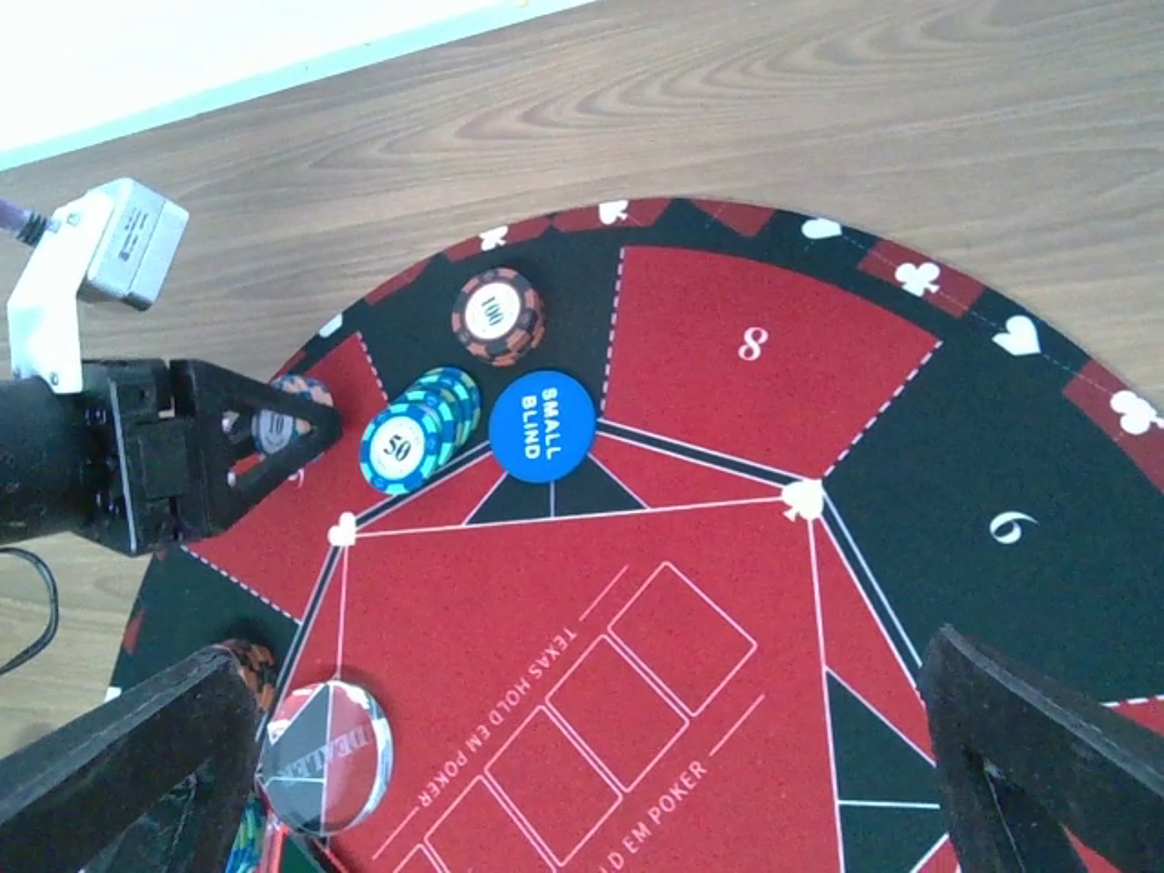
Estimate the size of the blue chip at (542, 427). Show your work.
Real size ≈ 4.8 cm
Edges: (542, 371), (542, 482)
Apparent size = 482 - 371 = 111 px
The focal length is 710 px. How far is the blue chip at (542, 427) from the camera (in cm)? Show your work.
Depth = focal length × real size / apparent size = 710 × 4.8 / 111 = 30.7 cm
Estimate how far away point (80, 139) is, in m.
0.484
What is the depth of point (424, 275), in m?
0.347
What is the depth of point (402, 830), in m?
0.283
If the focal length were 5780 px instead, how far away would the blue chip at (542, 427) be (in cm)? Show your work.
Depth = focal length × real size / apparent size = 5780 × 4.8 / 111 = 249.9 cm
